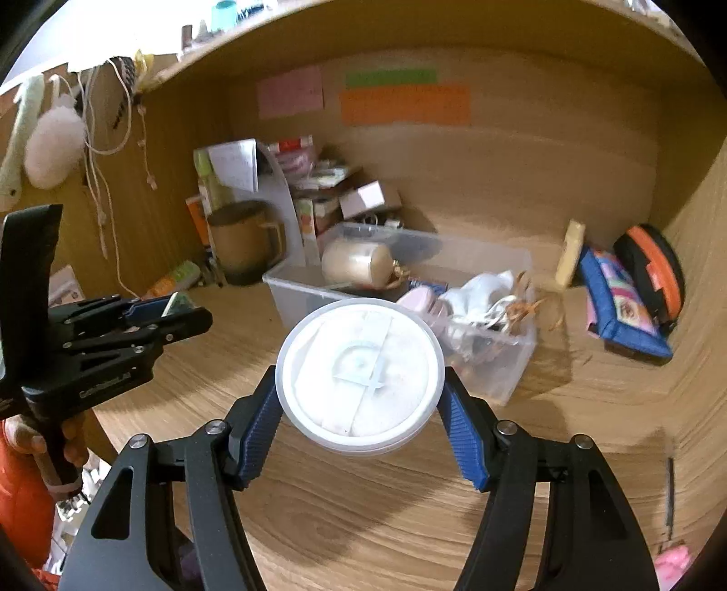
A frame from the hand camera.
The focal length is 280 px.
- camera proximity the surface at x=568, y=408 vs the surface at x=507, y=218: the surface at x=568, y=408
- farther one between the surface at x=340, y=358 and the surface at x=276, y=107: the surface at x=276, y=107
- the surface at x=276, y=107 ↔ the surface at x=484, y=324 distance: 50.3 cm
